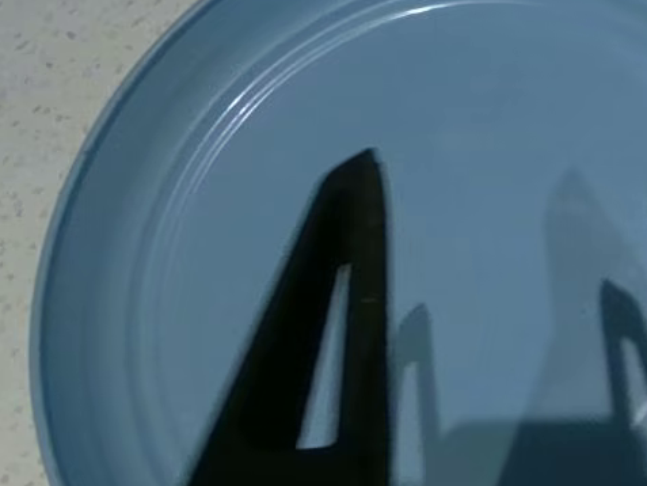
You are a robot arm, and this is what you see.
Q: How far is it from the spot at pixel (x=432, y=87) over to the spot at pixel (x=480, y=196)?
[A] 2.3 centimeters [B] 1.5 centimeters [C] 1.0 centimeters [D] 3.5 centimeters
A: D
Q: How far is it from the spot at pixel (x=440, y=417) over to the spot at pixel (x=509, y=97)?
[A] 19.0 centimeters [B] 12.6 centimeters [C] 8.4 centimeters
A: C
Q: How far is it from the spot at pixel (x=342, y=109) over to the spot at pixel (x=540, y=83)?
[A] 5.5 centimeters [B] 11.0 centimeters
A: A
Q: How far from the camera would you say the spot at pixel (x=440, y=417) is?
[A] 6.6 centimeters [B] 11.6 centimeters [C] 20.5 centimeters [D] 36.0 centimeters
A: C
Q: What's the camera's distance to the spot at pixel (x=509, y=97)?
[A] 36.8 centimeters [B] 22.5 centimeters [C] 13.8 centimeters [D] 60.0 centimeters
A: B
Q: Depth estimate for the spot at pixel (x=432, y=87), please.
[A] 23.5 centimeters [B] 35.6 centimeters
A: A
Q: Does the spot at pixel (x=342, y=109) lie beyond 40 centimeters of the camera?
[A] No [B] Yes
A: A
